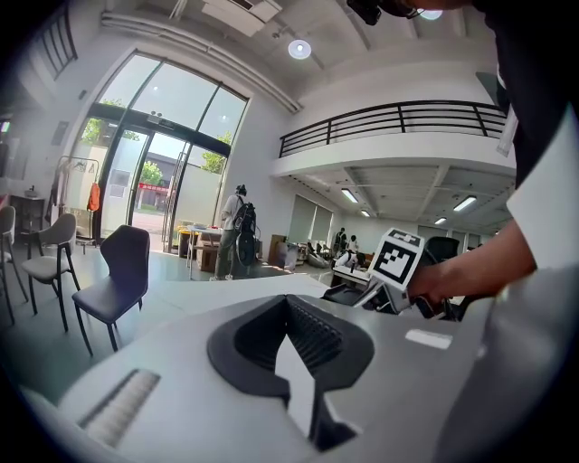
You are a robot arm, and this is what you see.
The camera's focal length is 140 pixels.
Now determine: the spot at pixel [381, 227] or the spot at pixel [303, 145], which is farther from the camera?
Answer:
The spot at pixel [381, 227]
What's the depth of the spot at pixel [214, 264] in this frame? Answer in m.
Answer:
2.27 meters
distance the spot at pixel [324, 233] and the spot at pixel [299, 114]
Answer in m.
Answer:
4.67 meters
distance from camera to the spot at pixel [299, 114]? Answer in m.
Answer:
3.47 meters
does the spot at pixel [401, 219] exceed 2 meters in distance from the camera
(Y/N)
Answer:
Y
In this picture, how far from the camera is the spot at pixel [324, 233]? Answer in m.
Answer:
5.97 meters
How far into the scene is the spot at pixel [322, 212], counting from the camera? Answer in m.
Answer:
5.67 meters
